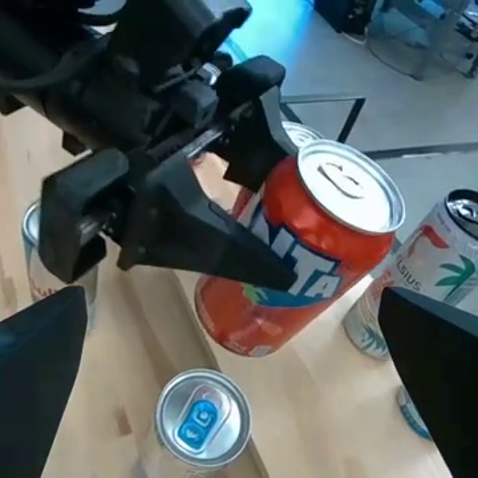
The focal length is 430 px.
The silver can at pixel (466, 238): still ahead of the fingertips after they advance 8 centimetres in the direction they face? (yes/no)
Yes.
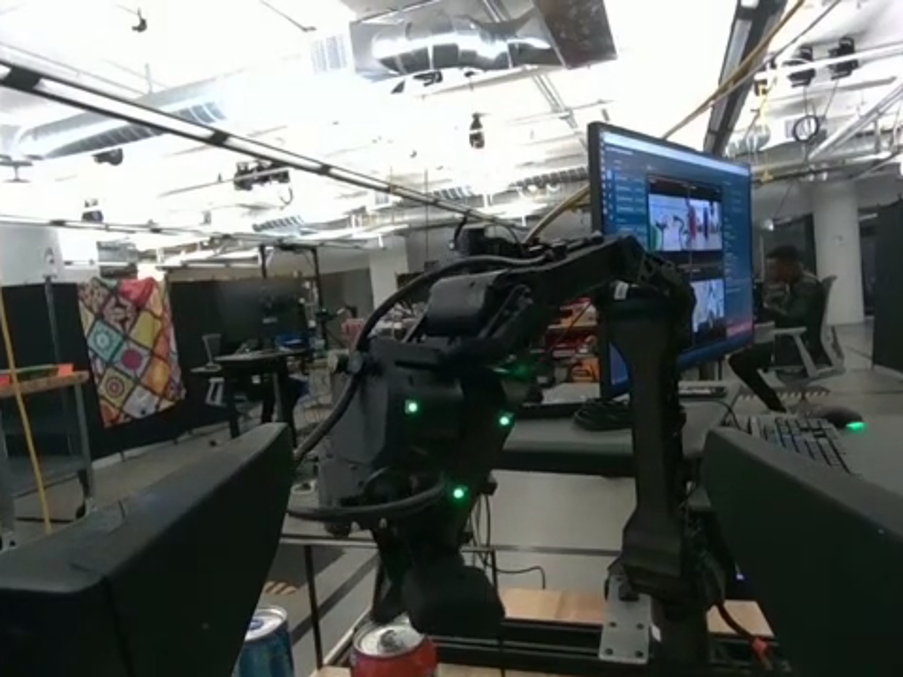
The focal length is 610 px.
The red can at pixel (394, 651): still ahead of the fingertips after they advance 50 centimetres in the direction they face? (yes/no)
No.
